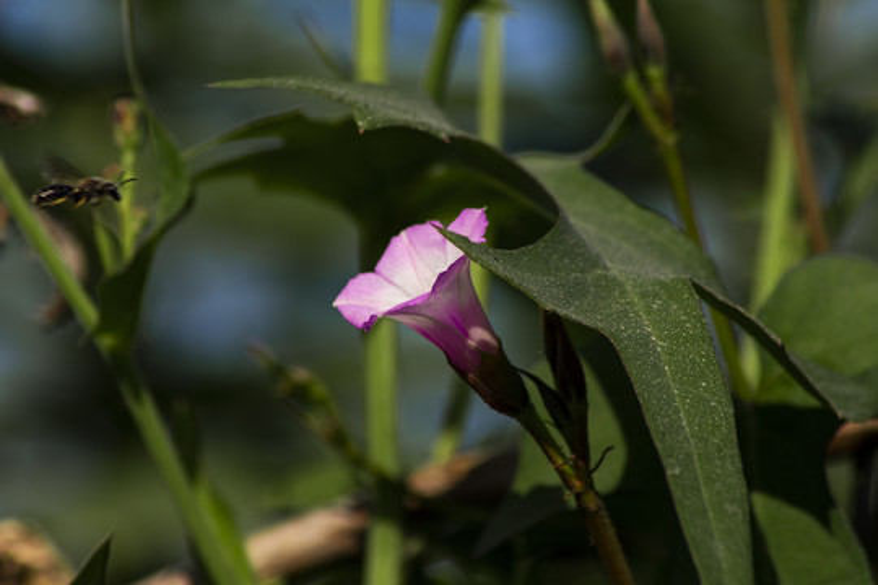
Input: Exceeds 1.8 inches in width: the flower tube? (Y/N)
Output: N
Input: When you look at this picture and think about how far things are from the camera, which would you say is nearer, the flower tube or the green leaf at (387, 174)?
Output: flower tube
